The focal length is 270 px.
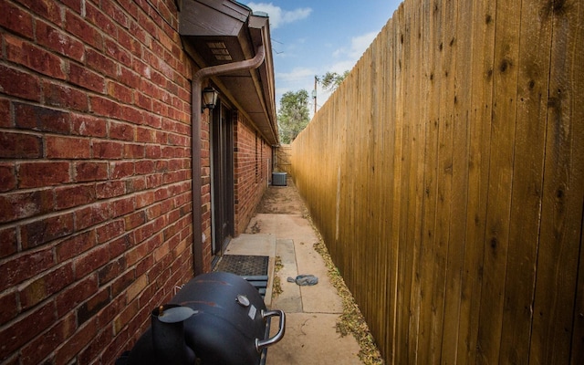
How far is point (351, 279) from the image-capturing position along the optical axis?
331 cm

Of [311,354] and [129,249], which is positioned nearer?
[129,249]

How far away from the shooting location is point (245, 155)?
6.37 m

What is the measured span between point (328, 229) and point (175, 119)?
340 centimetres

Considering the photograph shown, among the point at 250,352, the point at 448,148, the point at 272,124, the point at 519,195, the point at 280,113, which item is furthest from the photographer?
the point at 280,113

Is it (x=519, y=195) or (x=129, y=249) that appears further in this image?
(x=129, y=249)

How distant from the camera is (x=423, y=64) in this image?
1.66 meters

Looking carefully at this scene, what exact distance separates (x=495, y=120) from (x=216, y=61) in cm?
251

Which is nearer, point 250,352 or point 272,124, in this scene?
point 250,352

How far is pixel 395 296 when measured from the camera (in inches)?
81.1

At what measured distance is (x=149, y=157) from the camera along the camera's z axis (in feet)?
5.47

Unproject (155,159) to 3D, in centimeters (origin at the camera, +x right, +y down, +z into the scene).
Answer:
(-90, -15, 175)

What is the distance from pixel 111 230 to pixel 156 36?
1264 millimetres

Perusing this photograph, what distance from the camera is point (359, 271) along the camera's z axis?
3.03 m

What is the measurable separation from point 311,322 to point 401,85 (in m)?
2.45

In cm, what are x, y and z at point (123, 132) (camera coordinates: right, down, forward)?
(-90, -27, 142)

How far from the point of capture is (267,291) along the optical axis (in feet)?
10.6

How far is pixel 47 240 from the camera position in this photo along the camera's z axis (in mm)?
964

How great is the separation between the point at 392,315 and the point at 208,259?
1.98 metres

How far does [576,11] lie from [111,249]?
2008mm

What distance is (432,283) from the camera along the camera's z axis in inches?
60.9

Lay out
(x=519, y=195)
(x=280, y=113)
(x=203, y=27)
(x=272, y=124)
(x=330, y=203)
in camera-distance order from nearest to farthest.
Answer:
(x=519, y=195) < (x=203, y=27) < (x=330, y=203) < (x=272, y=124) < (x=280, y=113)

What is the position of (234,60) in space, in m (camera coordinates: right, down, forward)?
(-0.59, -1.25, 2.71)
